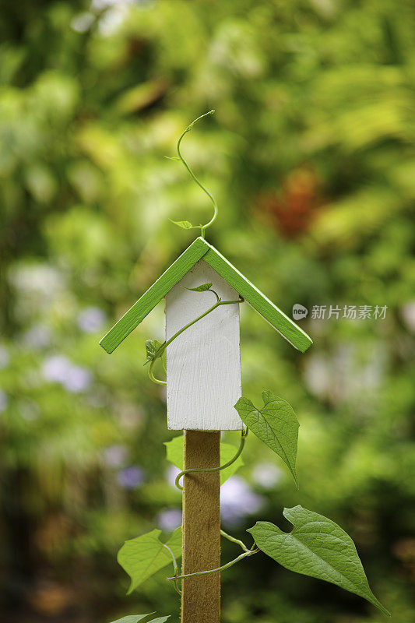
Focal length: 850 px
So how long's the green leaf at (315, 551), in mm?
That's around 95 mm.
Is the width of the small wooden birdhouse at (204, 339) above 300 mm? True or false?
false
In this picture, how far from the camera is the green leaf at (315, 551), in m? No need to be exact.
0.51 m.
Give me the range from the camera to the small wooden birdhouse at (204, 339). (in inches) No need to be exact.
Maybe 21 in.
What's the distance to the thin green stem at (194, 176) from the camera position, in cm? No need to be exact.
It's roughly 57 cm from the lens.
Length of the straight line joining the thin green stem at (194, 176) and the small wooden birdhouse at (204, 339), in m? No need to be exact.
Best guess: 0.11 m.
